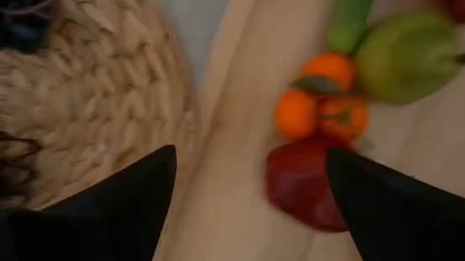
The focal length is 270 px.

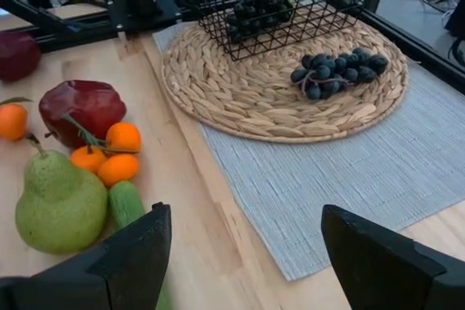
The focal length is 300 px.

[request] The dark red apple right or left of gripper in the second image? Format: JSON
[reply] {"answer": "left"}
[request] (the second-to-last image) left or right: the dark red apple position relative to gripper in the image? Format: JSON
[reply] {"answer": "right"}
